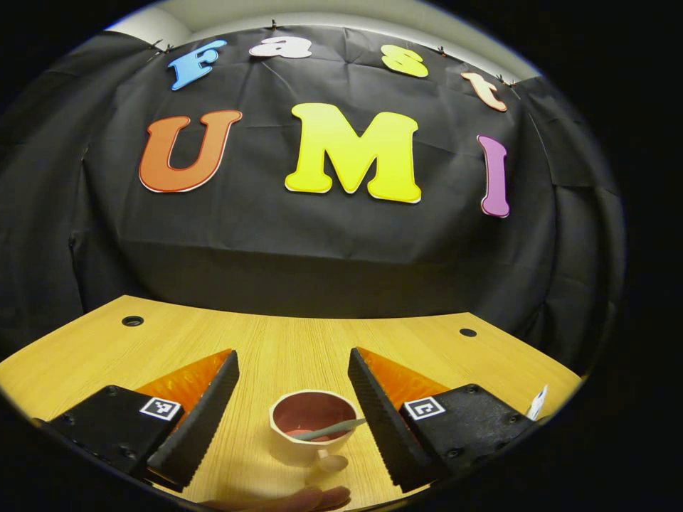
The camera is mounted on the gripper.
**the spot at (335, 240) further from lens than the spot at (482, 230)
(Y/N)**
N

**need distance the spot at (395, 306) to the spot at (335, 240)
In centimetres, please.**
27.0cm

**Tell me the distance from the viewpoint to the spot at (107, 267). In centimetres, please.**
41.3cm

